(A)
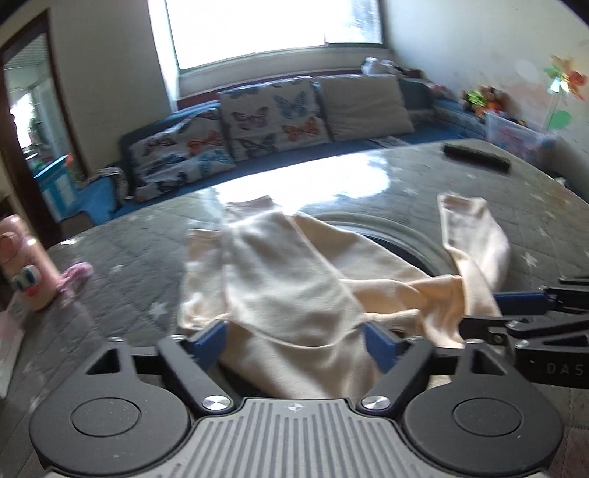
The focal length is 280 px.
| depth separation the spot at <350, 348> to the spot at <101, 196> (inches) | 38 |
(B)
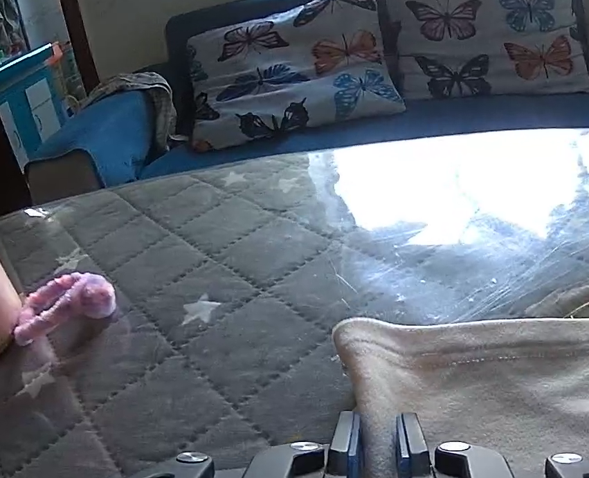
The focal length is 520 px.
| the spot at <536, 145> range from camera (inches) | 14 |
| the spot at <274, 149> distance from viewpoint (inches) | 52 |
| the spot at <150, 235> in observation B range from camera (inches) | 14 |
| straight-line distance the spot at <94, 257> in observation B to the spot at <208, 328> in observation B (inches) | 6 |
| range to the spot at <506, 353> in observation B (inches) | 7 |
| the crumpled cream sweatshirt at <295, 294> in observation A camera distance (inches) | 10 |
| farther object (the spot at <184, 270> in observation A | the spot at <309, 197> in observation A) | spot at <309, 197> in observation A |
